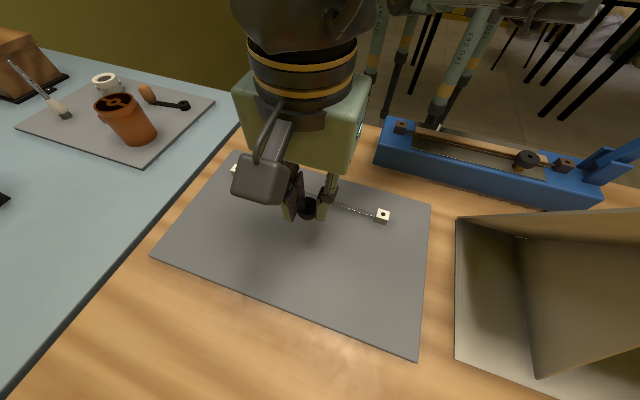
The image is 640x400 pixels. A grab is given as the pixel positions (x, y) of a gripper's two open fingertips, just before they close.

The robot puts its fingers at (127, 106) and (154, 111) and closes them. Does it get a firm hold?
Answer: No

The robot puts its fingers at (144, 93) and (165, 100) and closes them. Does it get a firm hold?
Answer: Yes

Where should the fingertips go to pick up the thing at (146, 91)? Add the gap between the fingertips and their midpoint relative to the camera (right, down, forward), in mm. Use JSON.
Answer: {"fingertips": [[142, 109], [164, 93]], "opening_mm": 64, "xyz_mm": [-354, -211, 480]}

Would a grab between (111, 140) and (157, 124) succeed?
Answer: No

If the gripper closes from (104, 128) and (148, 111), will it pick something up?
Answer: Yes

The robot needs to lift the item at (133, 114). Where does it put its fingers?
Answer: [[100, 128], [149, 108]]

